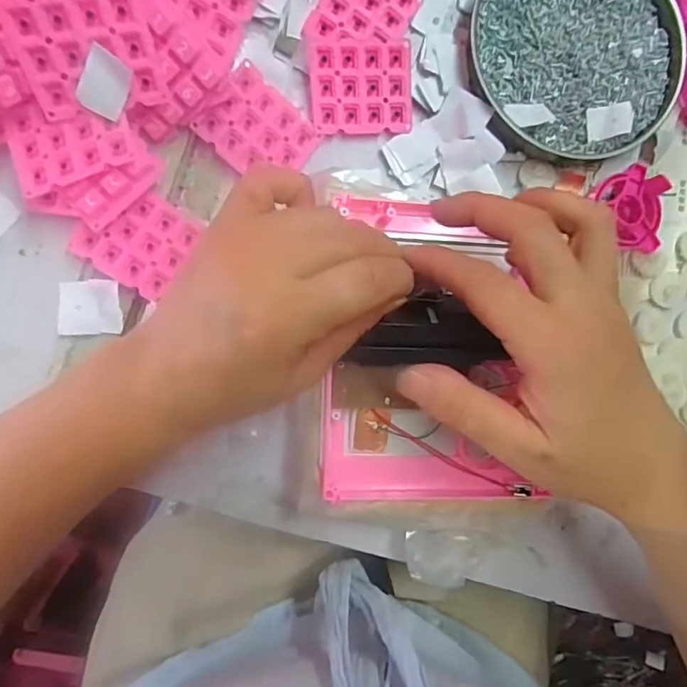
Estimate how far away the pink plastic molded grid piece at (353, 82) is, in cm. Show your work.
Edges: (308, 86), (411, 86)
True size ≈ 6.1 cm
Apparent size = 411 - 308 = 103 px
Focal length ≈ 530 px
Distance from the camera = focal length · true size / apparent size = 530 · 6.1 / 103 = 31.4 cm
